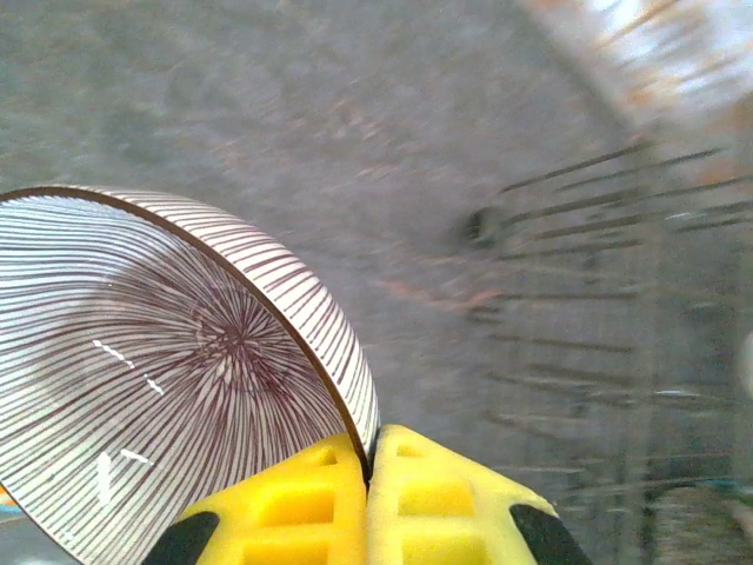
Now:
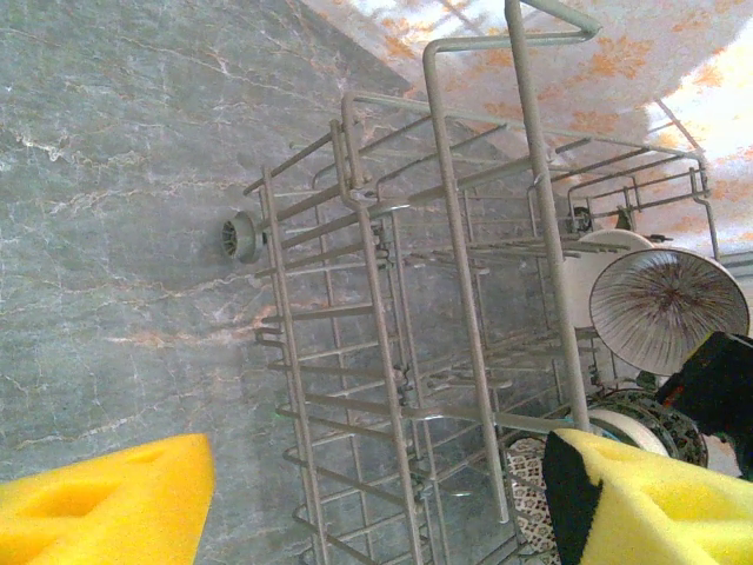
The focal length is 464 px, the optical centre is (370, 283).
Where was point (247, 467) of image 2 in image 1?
[438, 419]
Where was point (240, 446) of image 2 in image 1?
[438, 399]
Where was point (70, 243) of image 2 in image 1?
[364, 200]
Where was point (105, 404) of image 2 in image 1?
[359, 328]
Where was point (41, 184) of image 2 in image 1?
[357, 152]
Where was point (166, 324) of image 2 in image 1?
[411, 281]
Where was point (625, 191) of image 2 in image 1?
out of view
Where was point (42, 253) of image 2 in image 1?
[347, 203]
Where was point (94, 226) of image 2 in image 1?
[381, 192]
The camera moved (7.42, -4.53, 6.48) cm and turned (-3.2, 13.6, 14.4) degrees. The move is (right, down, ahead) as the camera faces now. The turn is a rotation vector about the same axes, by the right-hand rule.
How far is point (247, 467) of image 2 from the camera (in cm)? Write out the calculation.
In image 1: (438, 419)
Lens distortion: small
Without the rotation = (438, 419) rotated by (3.2, -13.6, -14.4) degrees = (356, 383)
Shift in x = 356 - 247 = 109 px
Pixels from centre = 356 - 370 = -14 px
Depth = (focal length × move right - pixels from centre × move ahead) / shift = (464 × 7.42 - (-14) × 6.48) / 109 = (3442.88 - (-90.72)) / 109 = 3533.6 / 109 = 32.4 cm
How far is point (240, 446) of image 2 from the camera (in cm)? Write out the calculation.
In image 1: (438, 399)
Lens distortion: small
Without the rotation = (438, 399) rotated by (3.2, -13.6, -14.4) degrees = (351, 364)
Shift in x = 351 - 240 = 111 px
Pixels from centre = 351 - 370 = -19 px
Depth = (focal length × move right - pixels from centre × move ahead) / shift = (464 × 7.42 - (-19) × 6.48) / 111 = (3442.88 - (-123.12)) / 111 = 3566 / 111 = 32.1 cm
